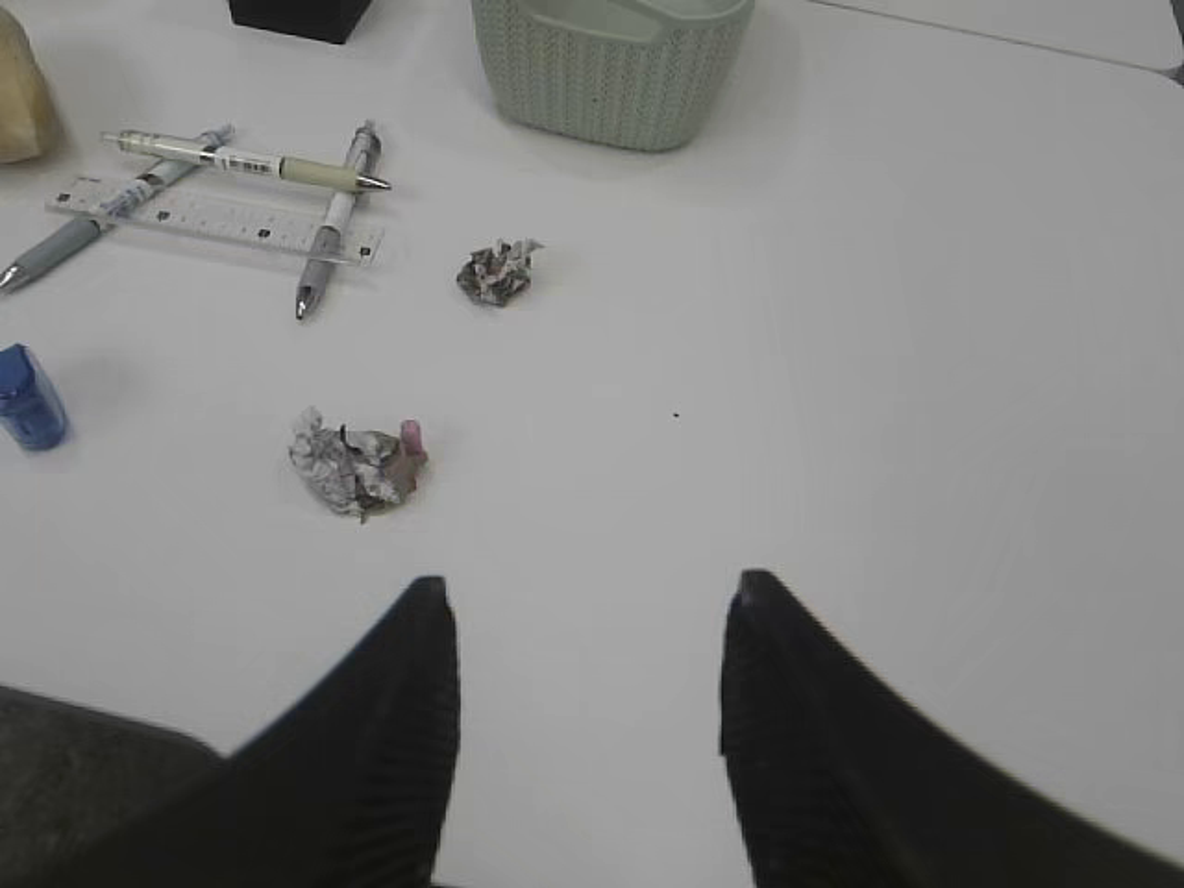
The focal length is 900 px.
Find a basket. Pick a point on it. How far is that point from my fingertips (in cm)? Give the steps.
Where the fingertips would meet: at (587, 599), depth ≈ 12.1 cm
Basket: at (615, 73), depth ≈ 47.6 cm
Forward = object depth − fingertip depth = 47.6 − 12.1 = 35.5 cm
Right of the fingertips ≈ 1.1 cm
Down from the fingertips ≈ -20.1 cm
Distance = √(forward² + right² + down²) = √(35.5² + 1.1² + (-20.1)²) = 40.8 cm
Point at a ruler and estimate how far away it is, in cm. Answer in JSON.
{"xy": [178, 211], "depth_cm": 45.6}
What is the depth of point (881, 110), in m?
0.572
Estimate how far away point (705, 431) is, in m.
0.411
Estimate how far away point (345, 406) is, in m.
0.401
